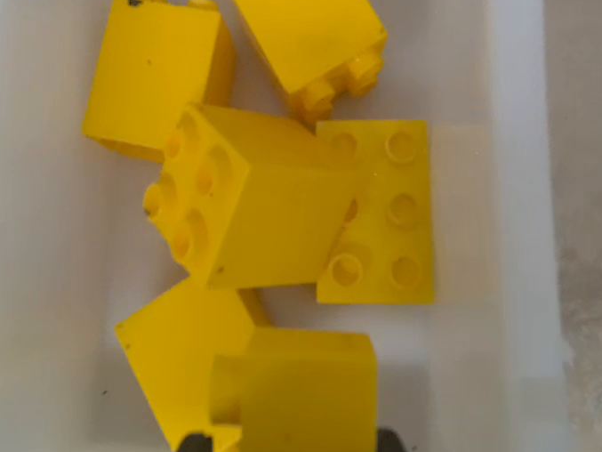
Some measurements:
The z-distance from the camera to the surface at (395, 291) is 17 cm.
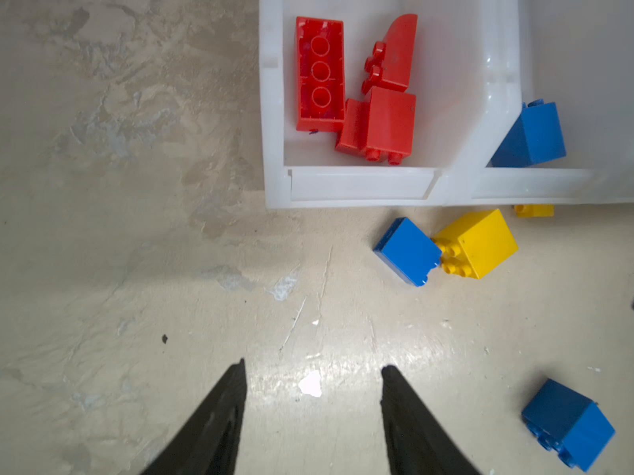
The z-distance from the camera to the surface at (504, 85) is 13 cm.
